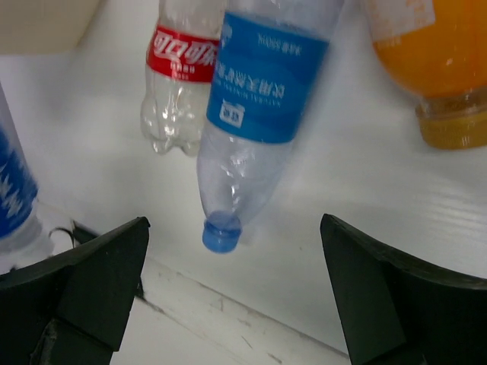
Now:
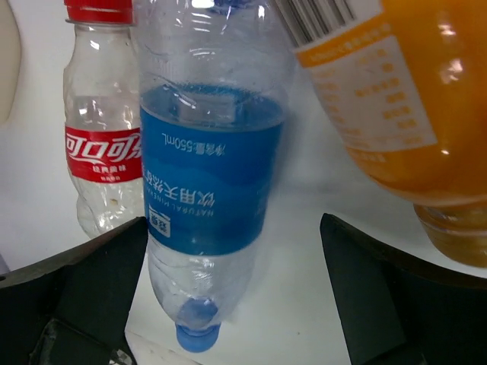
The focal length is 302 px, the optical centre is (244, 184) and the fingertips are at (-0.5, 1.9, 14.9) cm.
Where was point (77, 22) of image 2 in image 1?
out of view
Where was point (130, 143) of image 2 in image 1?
[203, 49]
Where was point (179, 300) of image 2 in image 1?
[219, 192]
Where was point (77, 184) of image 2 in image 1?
[150, 81]
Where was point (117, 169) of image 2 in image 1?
[188, 71]
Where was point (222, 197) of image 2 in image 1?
[289, 92]
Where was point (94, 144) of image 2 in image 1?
[177, 44]
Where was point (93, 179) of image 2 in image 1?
[168, 74]
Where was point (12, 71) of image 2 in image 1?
out of view
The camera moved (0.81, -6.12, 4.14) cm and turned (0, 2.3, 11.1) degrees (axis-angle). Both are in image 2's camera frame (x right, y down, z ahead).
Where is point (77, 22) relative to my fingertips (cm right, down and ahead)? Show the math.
Match in image 1: out of view, so can't triangulate
Depth ≈ 14.6 cm
Right of the camera ≈ -8.2 cm
Down from the camera ≈ -8.0 cm
Offset = (right, down, depth) - fingertips = (-8.2, -8.0, 14.6) - (-0.5, 1.9, 14.9) = (-7.7, -9.9, -0.3) cm
Would closing now pinch that exact spot? no
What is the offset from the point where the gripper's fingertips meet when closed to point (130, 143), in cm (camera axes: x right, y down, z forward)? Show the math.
Match in image 1: (203, 49)
Lens distortion: small
With the camera's turn undone = (203, 49) rotated by (0, -2.3, -11.1) degrees = (165, 60)
Disparity in y = 60 - 143 = -83 px
Pixels from centre = 60 - 184 = -124 px
Depth = (focal length * move down - pixels from centre * move ahead) / disparity = (302 * (-6.12) - (-124) * 4.14) / (-83) = (-1848.24 - (-513.36)) / (-83) = -1334.88 / (-83) = 16.1 cm
Right of the camera = (x - centre x) * depth / focal length = (130 - 244) * 16.1 / 302 = -6.1 cm
Down from the camera = (y - centre y) * depth / focal length = (143 - 184) * 16.1 / 302 = -2.2 cm
Offset = (right, down, depth) - fingertips = (-6.1, -2.2, 16.1) - (-0.5, 1.9, 14.9) = (-5.6, -4.1, 1.2) cm
Would closing now pinch that exact spot? no
